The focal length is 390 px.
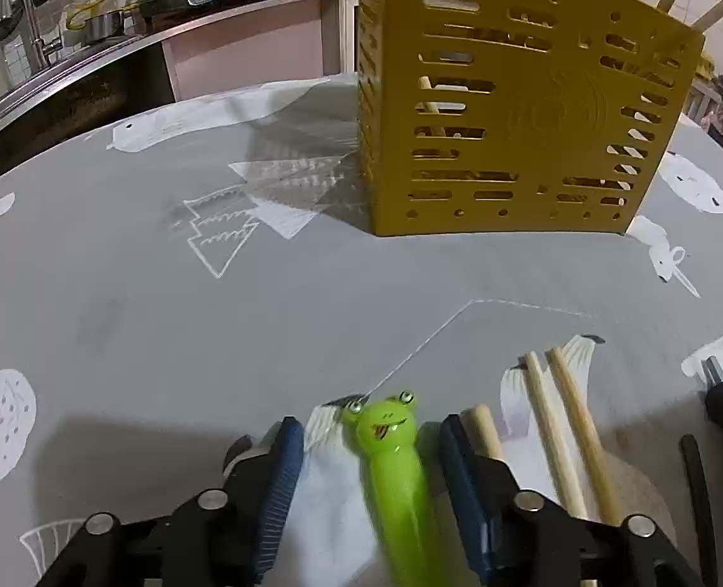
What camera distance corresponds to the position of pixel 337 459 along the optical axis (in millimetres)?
116

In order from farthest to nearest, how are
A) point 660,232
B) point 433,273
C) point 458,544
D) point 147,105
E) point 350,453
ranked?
point 147,105
point 660,232
point 433,273
point 350,453
point 458,544

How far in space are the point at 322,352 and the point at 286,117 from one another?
186 millimetres

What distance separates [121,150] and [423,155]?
22.7 centimetres

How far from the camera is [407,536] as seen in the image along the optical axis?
95mm

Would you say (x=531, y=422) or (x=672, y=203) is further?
(x=672, y=203)

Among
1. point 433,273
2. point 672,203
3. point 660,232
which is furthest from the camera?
point 672,203

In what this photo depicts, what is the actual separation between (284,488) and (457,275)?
11.2 centimetres

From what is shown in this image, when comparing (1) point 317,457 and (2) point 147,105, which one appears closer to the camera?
(1) point 317,457

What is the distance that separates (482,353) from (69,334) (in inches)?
7.06

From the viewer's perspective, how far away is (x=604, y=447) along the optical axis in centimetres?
11.4

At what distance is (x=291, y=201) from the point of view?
19.5 cm

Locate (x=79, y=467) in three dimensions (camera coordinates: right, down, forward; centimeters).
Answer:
(-10.6, 6.1, 10.7)

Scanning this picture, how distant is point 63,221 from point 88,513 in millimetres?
185

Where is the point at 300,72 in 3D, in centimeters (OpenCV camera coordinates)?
(-20.0, -72.4, 112.0)

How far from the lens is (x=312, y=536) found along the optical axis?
0.327 ft

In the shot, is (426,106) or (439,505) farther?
(426,106)

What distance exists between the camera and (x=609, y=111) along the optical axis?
0.13 metres

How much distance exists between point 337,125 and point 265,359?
176 millimetres

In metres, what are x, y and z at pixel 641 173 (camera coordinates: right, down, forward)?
(0.145, -0.068, 0.160)

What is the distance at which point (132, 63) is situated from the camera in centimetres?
73.4

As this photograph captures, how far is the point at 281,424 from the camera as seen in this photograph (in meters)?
0.11

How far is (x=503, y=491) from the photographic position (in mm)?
76
